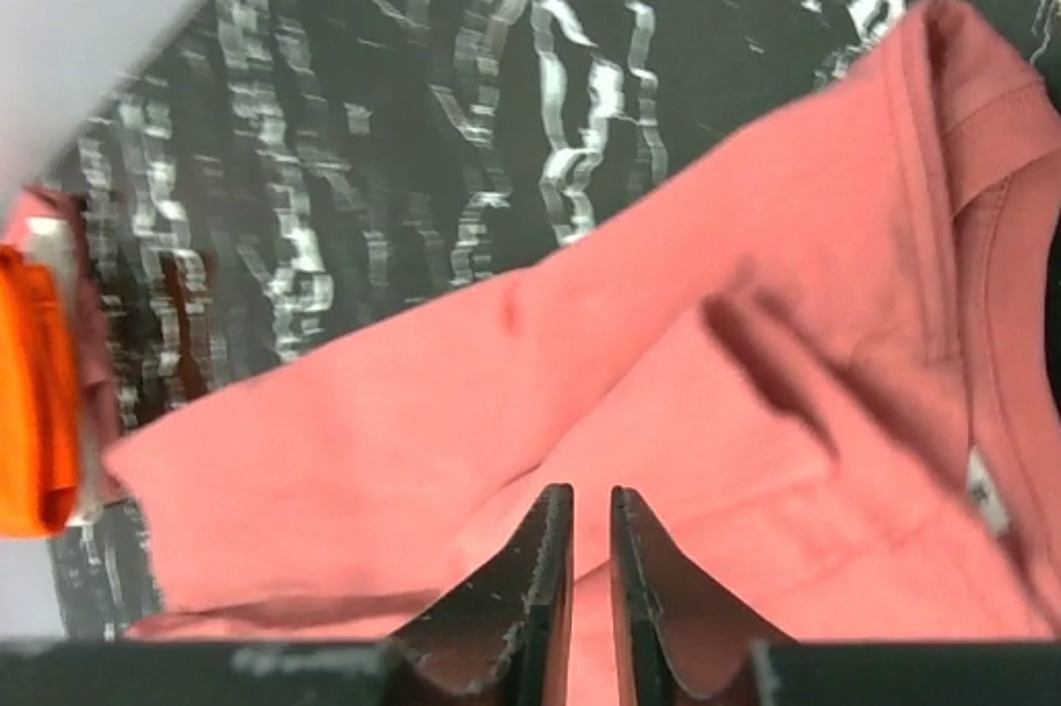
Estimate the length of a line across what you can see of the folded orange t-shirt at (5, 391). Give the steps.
Actual size ≈ 21.3 cm
Edges: (5, 246), (5, 537)
Apparent size = 537 - 246 = 291 px
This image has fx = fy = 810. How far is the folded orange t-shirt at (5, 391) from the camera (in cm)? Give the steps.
Depth = focal length * actual size / apparent size = 810 * 21.3 / 291 = 59.3 cm
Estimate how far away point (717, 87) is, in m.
0.281
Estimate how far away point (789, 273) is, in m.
0.253
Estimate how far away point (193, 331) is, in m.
0.543
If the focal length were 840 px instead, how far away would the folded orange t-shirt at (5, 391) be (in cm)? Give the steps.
Depth = focal length * actual size / apparent size = 840 * 21.3 / 291 = 61.5 cm
